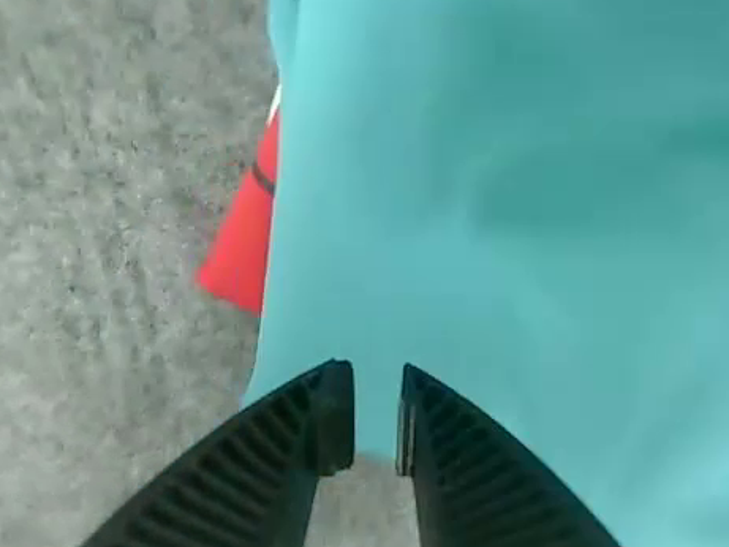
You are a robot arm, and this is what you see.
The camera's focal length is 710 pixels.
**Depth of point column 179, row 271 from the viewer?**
roughly 207 millimetres

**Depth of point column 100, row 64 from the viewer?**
roughly 183 millimetres

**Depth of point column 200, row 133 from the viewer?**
roughly 189 millimetres

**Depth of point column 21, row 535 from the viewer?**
roughly 253 millimetres

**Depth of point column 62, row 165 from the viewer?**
roughly 196 millimetres

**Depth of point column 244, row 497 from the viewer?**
roughly 97 millimetres

